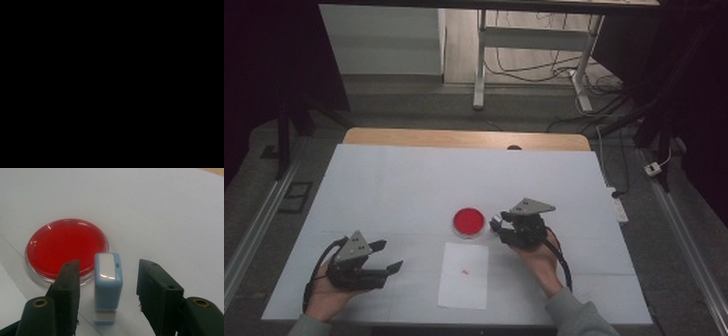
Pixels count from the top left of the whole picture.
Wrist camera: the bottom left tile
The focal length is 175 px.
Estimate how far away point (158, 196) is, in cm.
23.7
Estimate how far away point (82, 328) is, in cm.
13.3
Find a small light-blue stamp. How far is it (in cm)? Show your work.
Pixel: (108, 286)
Opposite edges: (95, 288), (122, 289)
Size in pixels = √((122 − 95)² + (289 − 288)²) = 27 px
True size ≈ 1.3 cm
Depth = focal length × true size / size in pixels = 175 × 1.3 / 27 = 8.4 cm
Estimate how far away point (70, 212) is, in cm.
22.2
